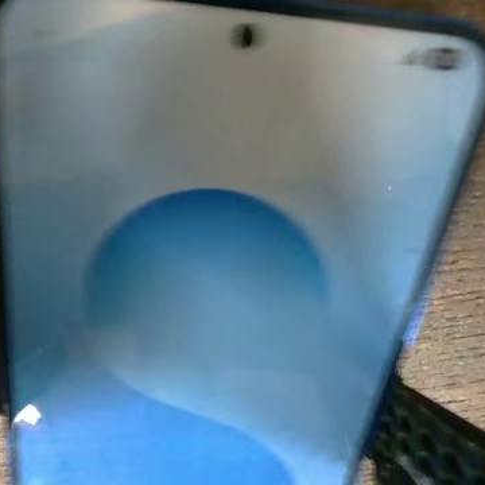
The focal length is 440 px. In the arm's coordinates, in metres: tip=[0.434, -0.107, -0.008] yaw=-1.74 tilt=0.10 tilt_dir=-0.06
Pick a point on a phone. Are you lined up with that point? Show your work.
Phone: at (236, 135)
Going straight down, the gripper lands at: (183, 398)
Gap right in the picture ≈ 0.008 m
Gap up in the picture ≈ 0.056 m
Picture right, in the arm's axes = (cos(yaw), sin(yaw)) = (cos(-1.74), sin(-1.74)) = (-0.168, -0.986)
Picture up, in the arm's axes = (-sin(yaw), cos(yaw)) = (0.986, -0.168)
Move = gap right * picture right + gap up * picture up = 0.008 * (-0.168, -0.986) + 0.056 * (0.986, -0.168) = (0.054, -0.017) m
New position = tip + move = (0.434, -0.107) + (0.054, -0.017) = (0.488, -0.124) m
Distance to move = sqrt(0.054^2 + (-0.017)^2) = 0.057 m
Lined up (within 0.02 m)? 0.057 >= 0.02, so no
